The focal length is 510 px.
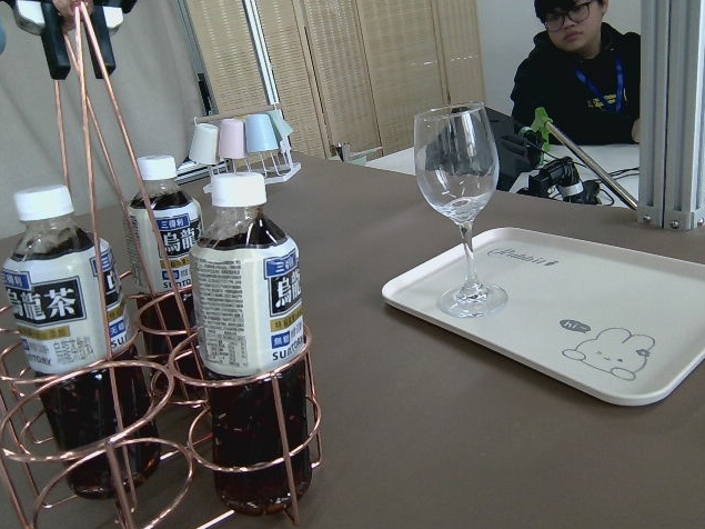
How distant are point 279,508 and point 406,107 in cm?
230.1

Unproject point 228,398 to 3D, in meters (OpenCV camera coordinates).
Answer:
(-0.073, 0.079, 0.304)

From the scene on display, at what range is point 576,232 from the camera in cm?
64.4

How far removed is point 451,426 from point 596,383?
11.6cm

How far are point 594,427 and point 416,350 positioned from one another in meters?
0.170

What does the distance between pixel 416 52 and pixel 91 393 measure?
7.728 feet

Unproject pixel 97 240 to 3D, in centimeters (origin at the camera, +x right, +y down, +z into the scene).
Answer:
(-15.6, -1.5, 31.4)

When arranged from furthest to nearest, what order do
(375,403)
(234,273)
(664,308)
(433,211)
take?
(433,211), (664,308), (375,403), (234,273)

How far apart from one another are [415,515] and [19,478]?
33.3 cm

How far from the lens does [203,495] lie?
1.204 feet

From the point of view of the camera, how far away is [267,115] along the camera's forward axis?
1215mm

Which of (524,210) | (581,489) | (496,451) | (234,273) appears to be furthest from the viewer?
(524,210)

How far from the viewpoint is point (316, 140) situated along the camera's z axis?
207.2 centimetres

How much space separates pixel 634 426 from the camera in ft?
1.135

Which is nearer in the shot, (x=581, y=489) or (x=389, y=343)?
(x=581, y=489)

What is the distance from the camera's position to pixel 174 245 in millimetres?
420

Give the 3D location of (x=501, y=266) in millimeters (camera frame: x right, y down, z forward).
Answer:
(174, 2, 602)

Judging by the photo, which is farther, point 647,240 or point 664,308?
point 647,240

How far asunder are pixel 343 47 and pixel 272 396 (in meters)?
2.073

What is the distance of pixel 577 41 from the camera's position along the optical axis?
1543 millimetres

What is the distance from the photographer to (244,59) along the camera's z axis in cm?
193.8

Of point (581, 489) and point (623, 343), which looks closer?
point (581, 489)

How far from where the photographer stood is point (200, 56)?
1871mm
